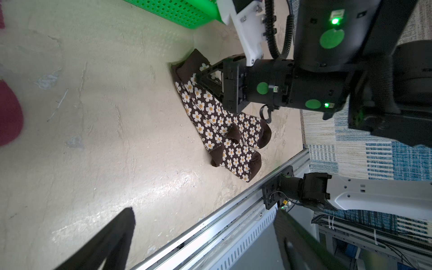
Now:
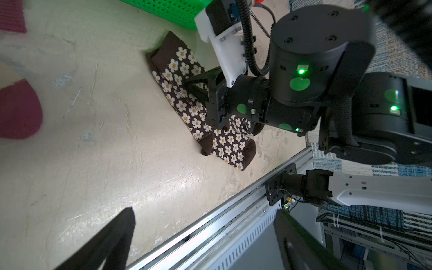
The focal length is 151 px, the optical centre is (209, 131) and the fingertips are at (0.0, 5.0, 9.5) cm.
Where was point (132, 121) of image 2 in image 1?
[124, 124]
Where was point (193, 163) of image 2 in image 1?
[189, 168]
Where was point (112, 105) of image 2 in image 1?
[102, 107]
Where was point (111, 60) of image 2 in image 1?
[101, 59]
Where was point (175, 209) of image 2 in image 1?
[169, 216]
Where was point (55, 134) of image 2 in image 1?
[37, 140]
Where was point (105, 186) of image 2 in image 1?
[94, 195]
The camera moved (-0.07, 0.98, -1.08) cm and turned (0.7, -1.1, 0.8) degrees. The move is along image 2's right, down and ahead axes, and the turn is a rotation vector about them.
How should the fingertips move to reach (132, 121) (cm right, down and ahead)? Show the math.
Same point in image 1: (124, 124)
Lens distortion: small
Corrected for the turn = (124, 124) rotated by (-0.7, 1.1, -0.8) degrees = (128, 127)
Parallax in y = 127 − 121 = 6 px, too small to triangulate
Estimated depth ≈ 22.2 cm
Right of the camera = (x − centre x) × depth / focal length = (132 − 209) × 22.2 / 151 = -11.3 cm
Down from the camera = (y − centre y) × depth / focal length = (121 − 131) × 22.2 / 151 = -1.5 cm
Offset = (right, down, depth) − fingertips = (-11.3, -1.5, 22.2) − (0.0, 5.0, 9.5) = (-11.3, -6.5, 12.7) cm
Between the fingers? no
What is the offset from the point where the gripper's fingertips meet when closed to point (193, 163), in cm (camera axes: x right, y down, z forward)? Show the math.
Same point in image 1: (189, 168)
Lens distortion: small
Corrected for the turn = (189, 168) rotated by (-0.7, 1.1, -0.8) degrees = (192, 170)
Parallax in y = 170 − 163 = 7 px, too small to triangulate
Estimated depth ≈ 28.4 cm
Right of the camera ≈ -2.9 cm
Down from the camera ≈ 5.6 cm
Offset = (right, down, depth) − fingertips = (-2.9, 5.6, 28.4) − (0.0, 5.0, 9.5) = (-2.9, 0.6, 18.9) cm
Between the fingers? no
